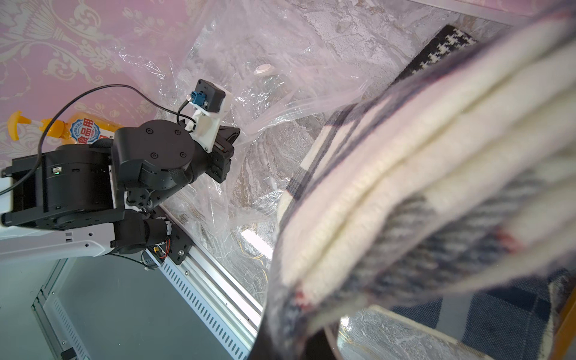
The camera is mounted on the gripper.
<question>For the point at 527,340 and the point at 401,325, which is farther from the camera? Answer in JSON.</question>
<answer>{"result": "point at 401,325"}</answer>
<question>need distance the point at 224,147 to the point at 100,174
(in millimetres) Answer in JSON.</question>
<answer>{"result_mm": 158}</answer>
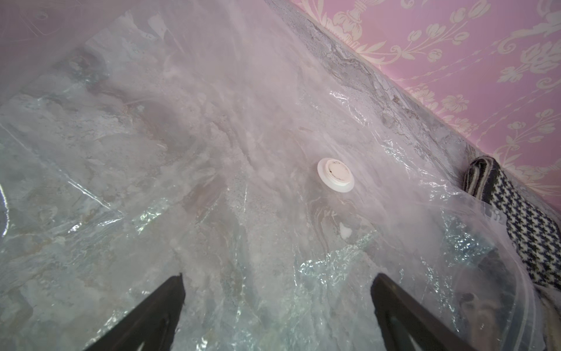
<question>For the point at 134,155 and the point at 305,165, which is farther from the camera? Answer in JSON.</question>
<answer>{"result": "point at 305,165"}</answer>
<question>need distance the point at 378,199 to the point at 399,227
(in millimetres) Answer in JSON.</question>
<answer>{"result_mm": 51}</answer>
